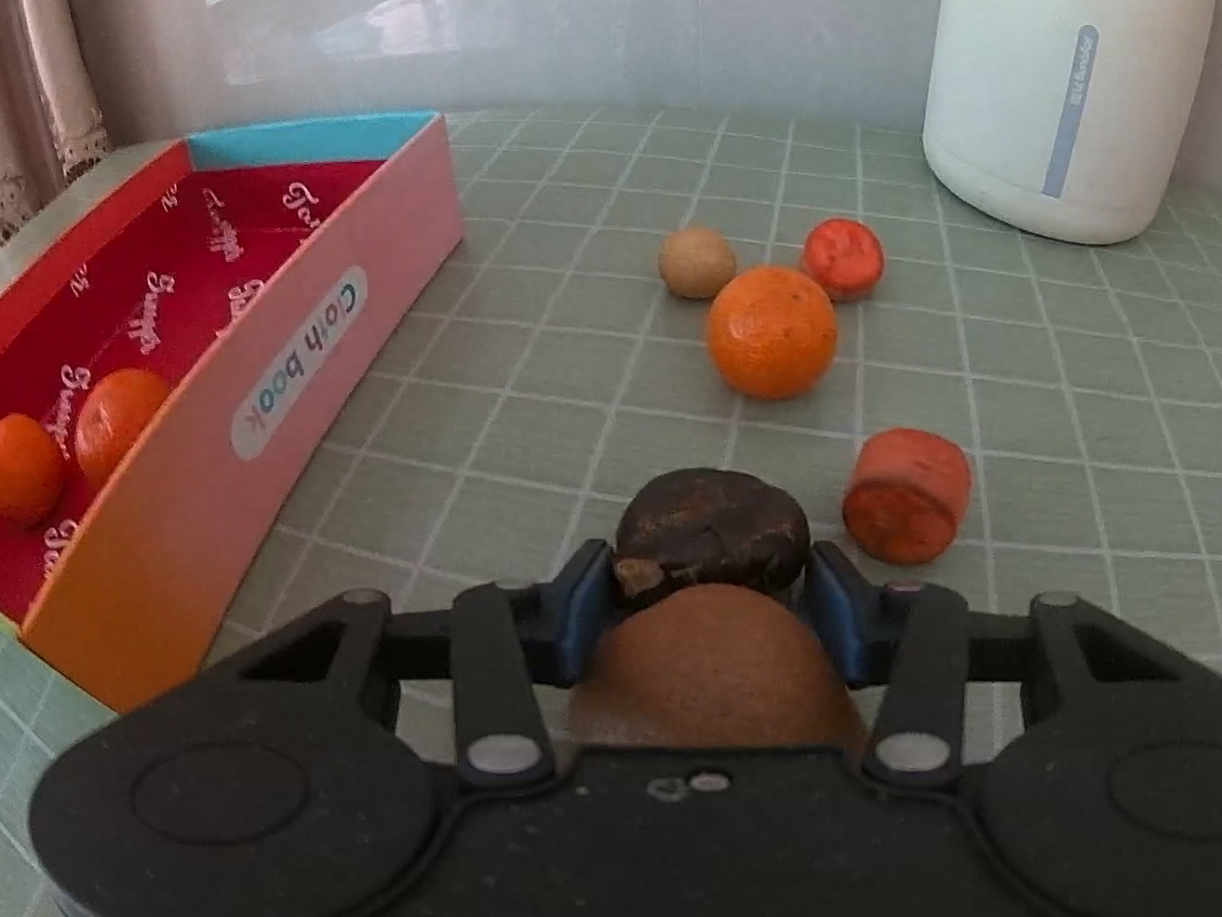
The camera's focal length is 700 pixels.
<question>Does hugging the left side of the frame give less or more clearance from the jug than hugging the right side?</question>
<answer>more</answer>
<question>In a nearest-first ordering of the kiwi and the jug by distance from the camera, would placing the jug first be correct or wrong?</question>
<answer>wrong</answer>
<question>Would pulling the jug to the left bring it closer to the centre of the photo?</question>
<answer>yes</answer>
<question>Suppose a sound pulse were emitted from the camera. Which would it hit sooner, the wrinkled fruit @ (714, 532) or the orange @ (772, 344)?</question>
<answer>the wrinkled fruit</answer>
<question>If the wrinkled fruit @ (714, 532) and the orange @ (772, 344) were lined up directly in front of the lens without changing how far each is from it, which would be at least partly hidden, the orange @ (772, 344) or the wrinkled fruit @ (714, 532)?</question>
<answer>the orange</answer>
